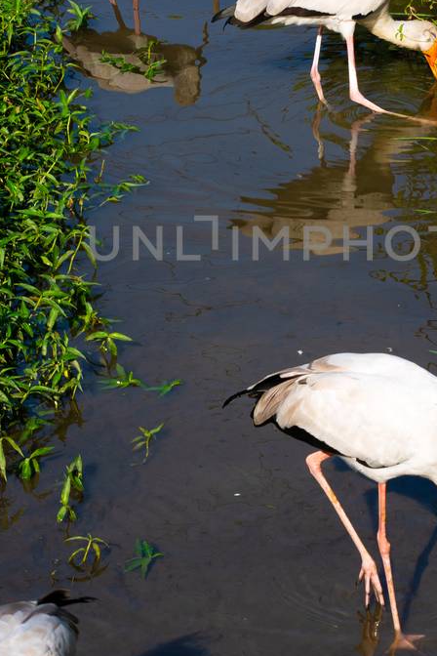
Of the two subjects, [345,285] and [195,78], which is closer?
[345,285]

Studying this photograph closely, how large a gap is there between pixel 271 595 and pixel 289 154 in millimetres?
2679

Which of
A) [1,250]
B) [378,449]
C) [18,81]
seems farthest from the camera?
[18,81]

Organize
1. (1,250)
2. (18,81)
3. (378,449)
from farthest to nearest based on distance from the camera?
(18,81), (1,250), (378,449)

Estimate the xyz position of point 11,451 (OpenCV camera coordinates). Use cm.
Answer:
(-67, 39, 493)

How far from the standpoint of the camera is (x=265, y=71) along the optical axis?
23.7ft

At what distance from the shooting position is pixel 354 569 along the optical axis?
450 centimetres

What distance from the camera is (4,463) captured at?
4826 millimetres

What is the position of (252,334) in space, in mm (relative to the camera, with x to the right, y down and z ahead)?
(122, 22, 5432)

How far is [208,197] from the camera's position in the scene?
20.4 ft

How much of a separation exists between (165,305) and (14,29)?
2.14 m

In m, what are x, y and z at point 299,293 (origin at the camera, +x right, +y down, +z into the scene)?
(0.31, -0.13, 5.68)

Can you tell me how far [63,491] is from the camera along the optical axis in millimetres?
4673

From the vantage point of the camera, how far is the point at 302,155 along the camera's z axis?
21.6 feet

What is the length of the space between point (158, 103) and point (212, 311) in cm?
169

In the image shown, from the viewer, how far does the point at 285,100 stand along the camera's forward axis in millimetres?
6990

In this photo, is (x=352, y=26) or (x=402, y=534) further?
(x=352, y=26)

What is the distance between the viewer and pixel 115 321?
5.49 metres

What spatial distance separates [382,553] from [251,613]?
1.35ft

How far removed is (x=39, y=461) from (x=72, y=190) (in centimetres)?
159

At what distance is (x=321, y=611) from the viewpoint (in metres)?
4.37

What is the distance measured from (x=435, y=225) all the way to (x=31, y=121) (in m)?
1.77

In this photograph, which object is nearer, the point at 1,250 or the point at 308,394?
the point at 308,394
